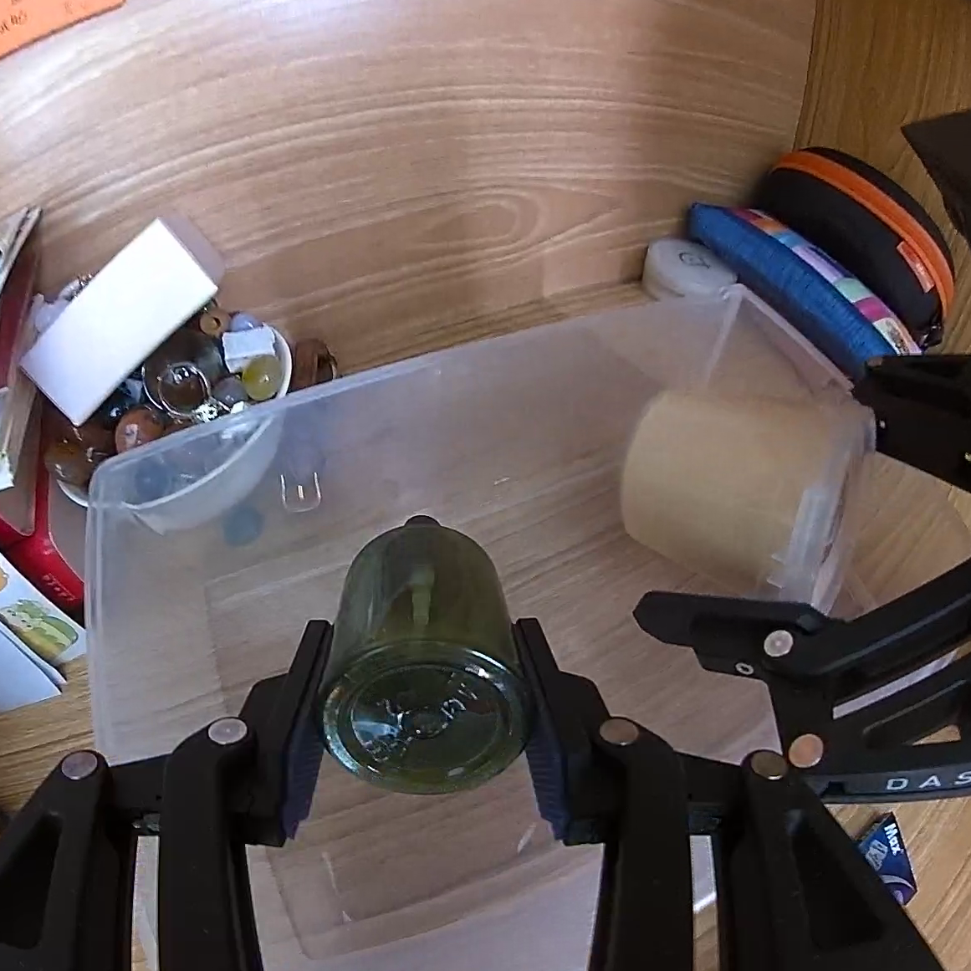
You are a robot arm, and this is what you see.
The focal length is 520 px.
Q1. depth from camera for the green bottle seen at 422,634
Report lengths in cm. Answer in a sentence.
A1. The green bottle seen at 422,634 sits 8.2 cm from the camera.

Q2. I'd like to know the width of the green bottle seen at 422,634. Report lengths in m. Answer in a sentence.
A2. To fit around the green bottle seen at 422,634, the fingers should spread 0.033 m.

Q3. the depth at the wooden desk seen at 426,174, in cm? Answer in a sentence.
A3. Relative to the camera, the wooden desk seen at 426,174 sits at a depth of 21.2 cm.

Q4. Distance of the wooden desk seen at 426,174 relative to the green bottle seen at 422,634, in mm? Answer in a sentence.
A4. The segment joining the green bottle seen at 422,634 and the wooden desk seen at 426,174 has a length of 223 mm.

